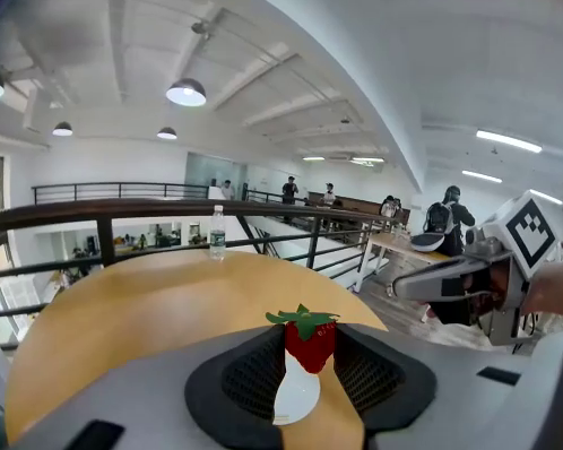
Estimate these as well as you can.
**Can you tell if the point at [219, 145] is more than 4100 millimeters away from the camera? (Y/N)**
Y

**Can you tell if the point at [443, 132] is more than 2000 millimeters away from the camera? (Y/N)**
Y

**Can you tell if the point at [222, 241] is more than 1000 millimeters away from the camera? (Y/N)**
N

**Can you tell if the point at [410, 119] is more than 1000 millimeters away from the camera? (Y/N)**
Y

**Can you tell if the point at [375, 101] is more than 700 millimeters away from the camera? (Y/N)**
Y

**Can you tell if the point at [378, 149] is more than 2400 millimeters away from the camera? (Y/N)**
Y

